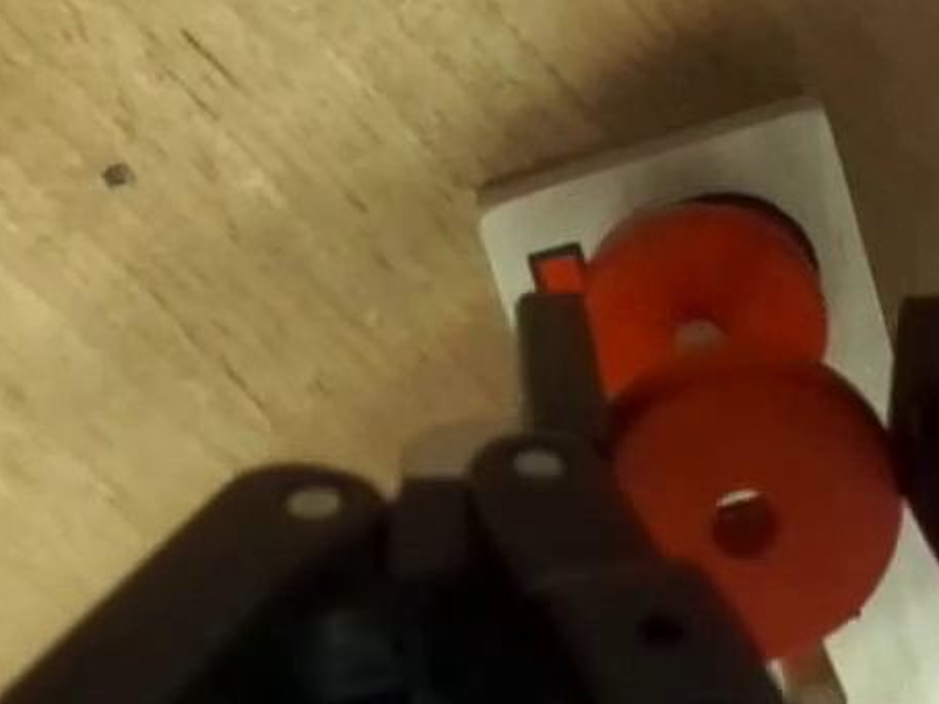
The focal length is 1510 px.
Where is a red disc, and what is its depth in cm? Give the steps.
Pixel: (748, 438)
Edges: (661, 372), (873, 589)
Apparent size = sqrt((873 - 661)^2 + (589 - 372)^2) = 303 px
True size: about 3.2 cm
Depth = focal length * true size / apparent size = 1510 * 3.2 / 303 = 15.9 cm
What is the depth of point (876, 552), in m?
0.158
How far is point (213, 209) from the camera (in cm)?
23.7
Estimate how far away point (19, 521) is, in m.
0.251
